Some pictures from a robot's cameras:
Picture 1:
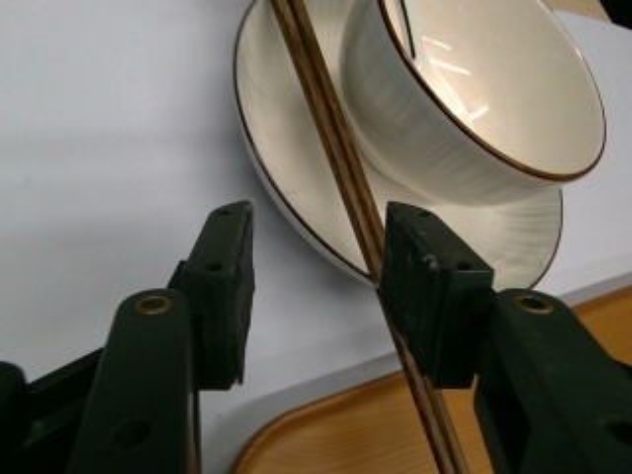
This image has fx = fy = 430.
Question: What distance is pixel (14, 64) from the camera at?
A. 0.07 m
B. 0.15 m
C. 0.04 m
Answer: B

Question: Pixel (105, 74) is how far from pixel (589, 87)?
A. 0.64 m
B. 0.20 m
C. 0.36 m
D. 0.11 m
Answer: B

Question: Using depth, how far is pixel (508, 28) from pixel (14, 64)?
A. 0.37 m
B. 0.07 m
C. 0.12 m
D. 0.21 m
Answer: D

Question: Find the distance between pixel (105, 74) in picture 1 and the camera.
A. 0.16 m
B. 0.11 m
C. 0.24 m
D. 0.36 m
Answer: A

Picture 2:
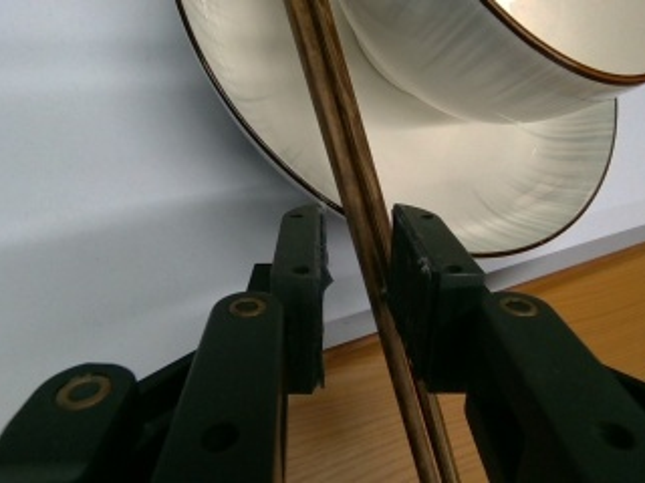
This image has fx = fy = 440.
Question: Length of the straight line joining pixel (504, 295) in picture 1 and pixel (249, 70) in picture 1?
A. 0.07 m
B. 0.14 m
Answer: B

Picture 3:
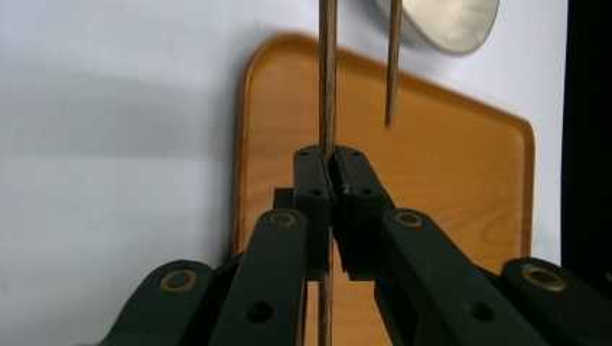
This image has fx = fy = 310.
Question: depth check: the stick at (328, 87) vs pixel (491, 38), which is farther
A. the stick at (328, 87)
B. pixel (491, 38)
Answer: B

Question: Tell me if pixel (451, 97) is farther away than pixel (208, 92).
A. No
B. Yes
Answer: B

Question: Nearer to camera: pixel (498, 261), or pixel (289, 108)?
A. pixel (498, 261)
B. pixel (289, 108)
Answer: B

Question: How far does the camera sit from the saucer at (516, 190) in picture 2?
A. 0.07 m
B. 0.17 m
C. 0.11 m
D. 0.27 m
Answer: B

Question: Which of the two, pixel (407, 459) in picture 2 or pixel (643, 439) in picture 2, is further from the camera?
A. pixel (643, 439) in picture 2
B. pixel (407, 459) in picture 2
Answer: B

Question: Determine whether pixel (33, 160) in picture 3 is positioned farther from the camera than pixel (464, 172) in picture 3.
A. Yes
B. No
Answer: B

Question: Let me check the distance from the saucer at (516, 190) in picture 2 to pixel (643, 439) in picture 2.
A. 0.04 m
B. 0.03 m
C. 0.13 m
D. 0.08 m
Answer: C

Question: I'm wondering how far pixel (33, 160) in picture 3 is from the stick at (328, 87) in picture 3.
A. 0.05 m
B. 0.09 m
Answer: B

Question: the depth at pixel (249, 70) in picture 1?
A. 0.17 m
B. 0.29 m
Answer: A

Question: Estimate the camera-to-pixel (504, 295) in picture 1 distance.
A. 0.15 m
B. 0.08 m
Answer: B

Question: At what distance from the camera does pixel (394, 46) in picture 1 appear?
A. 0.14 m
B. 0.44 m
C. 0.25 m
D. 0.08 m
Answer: A

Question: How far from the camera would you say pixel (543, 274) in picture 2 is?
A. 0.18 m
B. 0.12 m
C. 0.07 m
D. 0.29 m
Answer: A

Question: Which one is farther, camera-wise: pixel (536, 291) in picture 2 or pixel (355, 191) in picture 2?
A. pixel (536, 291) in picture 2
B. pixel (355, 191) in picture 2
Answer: A

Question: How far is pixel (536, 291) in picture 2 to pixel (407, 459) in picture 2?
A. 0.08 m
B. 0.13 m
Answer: A

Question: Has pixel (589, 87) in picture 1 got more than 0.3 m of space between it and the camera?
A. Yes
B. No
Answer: B

